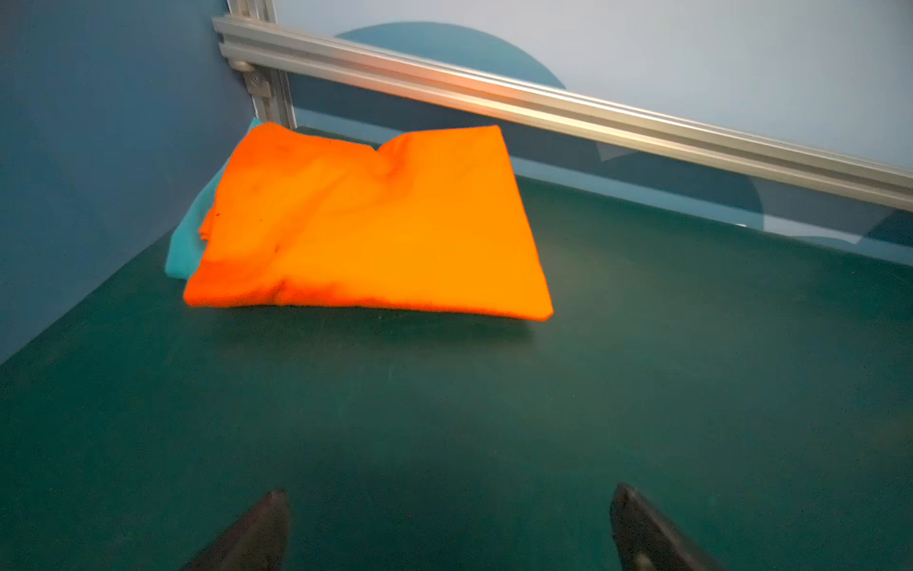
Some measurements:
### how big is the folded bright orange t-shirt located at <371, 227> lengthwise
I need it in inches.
8.1 inches or so.

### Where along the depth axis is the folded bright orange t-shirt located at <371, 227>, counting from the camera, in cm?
Looks like 20.0 centimetres.

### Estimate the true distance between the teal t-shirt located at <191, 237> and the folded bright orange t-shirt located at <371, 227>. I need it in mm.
Close to 118 millimetres.

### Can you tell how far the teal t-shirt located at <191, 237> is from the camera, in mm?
Approximately 206 millimetres.

